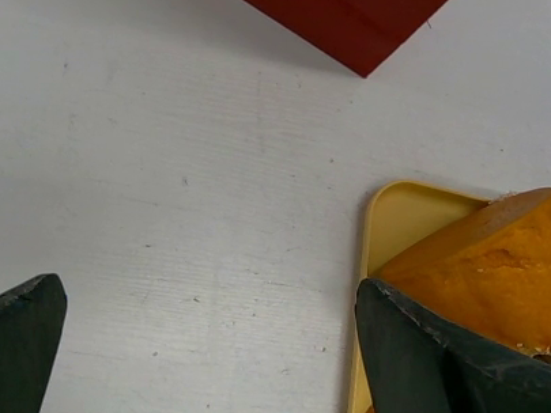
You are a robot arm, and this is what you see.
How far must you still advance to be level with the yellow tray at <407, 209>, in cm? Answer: Estimated 18.6 cm.
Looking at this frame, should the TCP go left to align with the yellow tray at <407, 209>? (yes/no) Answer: No.
